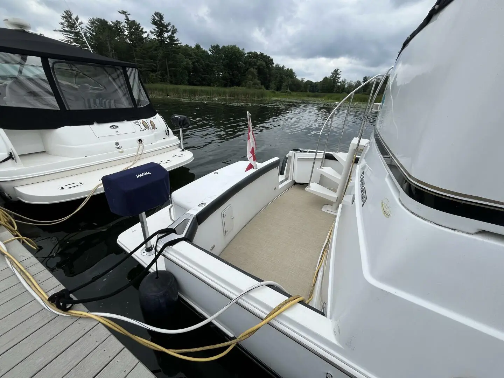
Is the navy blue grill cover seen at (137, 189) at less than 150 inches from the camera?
Yes
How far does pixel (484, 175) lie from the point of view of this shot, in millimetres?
978 millimetres
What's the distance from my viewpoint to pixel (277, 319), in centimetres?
153.4 centimetres
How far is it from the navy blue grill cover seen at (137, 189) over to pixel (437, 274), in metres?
1.746 metres
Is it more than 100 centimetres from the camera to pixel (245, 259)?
Yes
